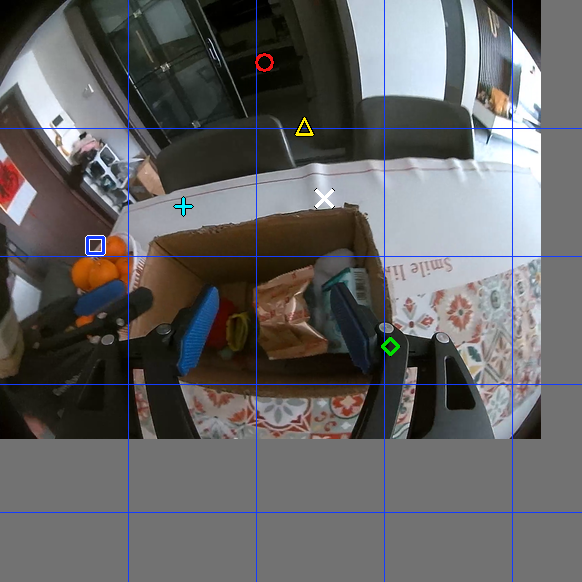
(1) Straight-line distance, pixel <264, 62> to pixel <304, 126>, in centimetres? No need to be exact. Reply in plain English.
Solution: As the crow flies, pixel <264, 62> to pixel <304, 126> is 138 centimetres.
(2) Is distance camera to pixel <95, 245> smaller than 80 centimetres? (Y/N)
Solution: N.
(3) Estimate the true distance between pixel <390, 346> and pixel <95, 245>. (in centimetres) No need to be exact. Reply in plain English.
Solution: The 3D distance between pixel <390, 346> and pixel <95, 245> comes to 224 centimetres.
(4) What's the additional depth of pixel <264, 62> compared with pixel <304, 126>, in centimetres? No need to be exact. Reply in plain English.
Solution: Pixel <264, 62> is more remote from the camera than pixel <304, 126> by 31 centimetres.
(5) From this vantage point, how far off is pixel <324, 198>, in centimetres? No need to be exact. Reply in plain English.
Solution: Relative to the camera, pixel <324, 198> sits at a depth of 38 centimetres.
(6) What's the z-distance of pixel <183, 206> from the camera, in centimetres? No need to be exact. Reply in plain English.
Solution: In camera coordinates, pixel <183, 206> has a depth of 49 centimetres.
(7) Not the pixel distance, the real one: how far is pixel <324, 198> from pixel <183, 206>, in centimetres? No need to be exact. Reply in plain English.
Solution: The distance separating pixel <324, 198> and pixel <183, 206> is roughly 34 centimetres.
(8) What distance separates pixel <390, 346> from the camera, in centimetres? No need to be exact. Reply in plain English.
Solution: From the lens, pixel <390, 346> is about 6 centimetres away.
